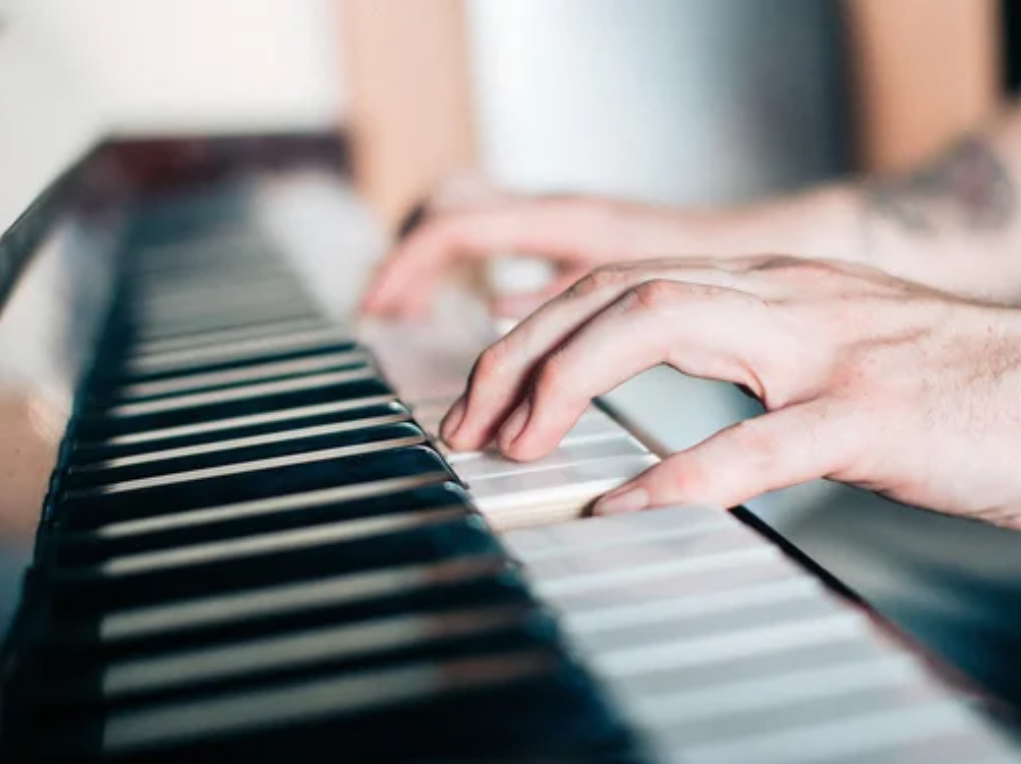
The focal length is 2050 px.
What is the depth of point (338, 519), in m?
0.399
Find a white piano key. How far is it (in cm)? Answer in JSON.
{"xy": [816, 740], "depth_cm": 32.5}
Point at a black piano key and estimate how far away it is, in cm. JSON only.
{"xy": [279, 659], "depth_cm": 34.9}
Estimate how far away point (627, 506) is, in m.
0.409
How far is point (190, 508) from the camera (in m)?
0.410
